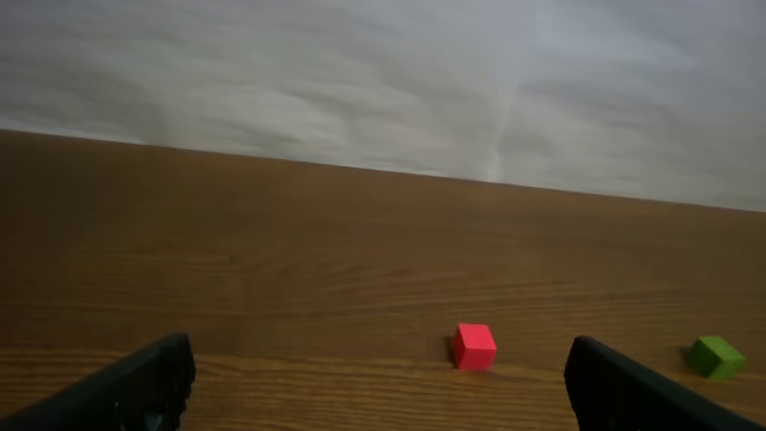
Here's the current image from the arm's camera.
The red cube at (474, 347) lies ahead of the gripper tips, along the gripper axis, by 15.9 centimetres.
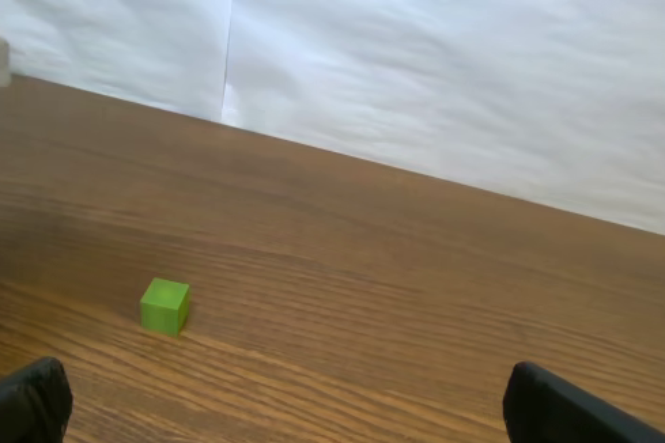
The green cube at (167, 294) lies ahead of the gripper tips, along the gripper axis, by 18.8 centimetres.
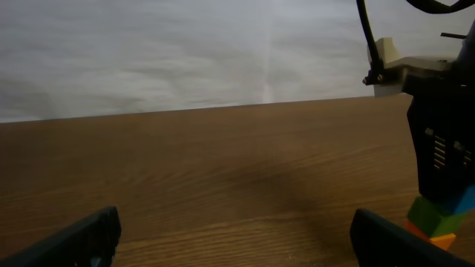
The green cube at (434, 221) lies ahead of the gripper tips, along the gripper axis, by 9.9 centimetres.
